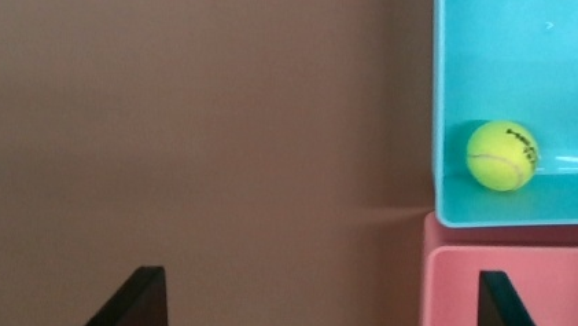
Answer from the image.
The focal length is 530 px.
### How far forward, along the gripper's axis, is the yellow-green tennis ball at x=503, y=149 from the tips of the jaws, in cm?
31.2 centimeters ahead.

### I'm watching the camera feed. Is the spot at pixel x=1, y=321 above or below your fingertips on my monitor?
In the photo, the spot at pixel x=1, y=321 is below the fingertips.

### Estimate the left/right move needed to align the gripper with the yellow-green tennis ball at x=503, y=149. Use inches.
Probably 5.6 inches to the right.

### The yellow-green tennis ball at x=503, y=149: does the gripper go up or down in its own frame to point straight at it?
Move the gripper down.

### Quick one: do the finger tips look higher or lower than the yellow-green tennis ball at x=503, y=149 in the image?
The finger tips are lower in the image.

